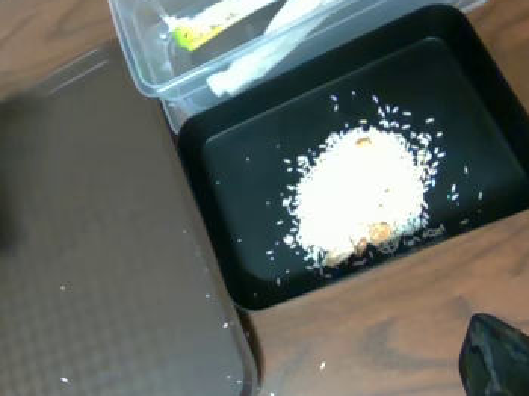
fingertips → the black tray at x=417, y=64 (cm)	42
